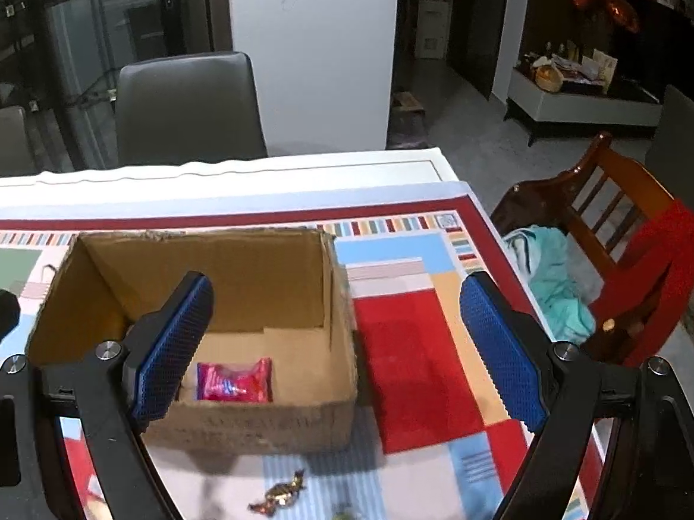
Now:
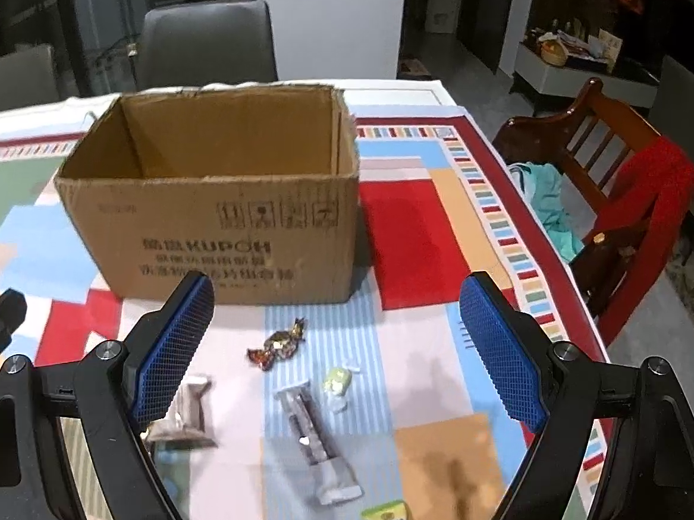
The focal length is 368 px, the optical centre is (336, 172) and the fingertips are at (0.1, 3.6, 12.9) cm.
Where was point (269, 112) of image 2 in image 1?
[249, 257]
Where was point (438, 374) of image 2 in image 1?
[440, 515]
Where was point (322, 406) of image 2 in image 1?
out of view
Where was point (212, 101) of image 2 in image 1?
[183, 244]
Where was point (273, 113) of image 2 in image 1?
[254, 259]
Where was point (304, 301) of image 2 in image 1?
[302, 452]
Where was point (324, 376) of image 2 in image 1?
out of view
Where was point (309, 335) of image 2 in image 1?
[310, 483]
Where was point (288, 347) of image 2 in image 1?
[289, 499]
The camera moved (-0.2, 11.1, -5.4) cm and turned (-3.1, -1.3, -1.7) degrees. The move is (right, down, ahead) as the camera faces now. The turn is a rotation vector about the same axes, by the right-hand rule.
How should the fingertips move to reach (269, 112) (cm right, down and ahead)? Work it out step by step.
Match in image 1: (249, 257)
Lens distortion: small
With the camera's turn undone = (249, 257) rotated by (3.1, 1.3, 1.7) degrees = (257, 233)
Shift in y = 233 - 112 = 121 px
Pixels from centre = 233 - 172 = 61 px
Depth = (focal length * move down - pixels from centre * move ahead) / shift = (368 * 11.1 - 61 * (-5.4)) / 121 = (4084.8 - (-329.4)) / 121 = 4414.2 / 121 = 36.5 cm
Right of the camera: about -6.8 cm
Down from the camera: about -6.1 cm
From the fingertips = (right, down, depth) - fingertips = (-6.8, -6.1, 36.5) - (0.1, 3.6, 12.9) = (-6.9, -9.7, 23.6) cm
Would the fingertips close on that exact spot? no
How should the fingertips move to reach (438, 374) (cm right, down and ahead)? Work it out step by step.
Match in image 1: (440, 515)
Lens distortion: too large to triangulate
Depth by eye: about 26.9 cm
Right of the camera: about 8.6 cm
Down from the camera: about 17.2 cm
From the fingertips = (right, down, depth) - fingertips = (8.6, 17.2, 26.9) - (0.1, 3.6, 12.9) = (8.5, 13.6, 14.0) cm
Would the fingertips close on that exact spot? no
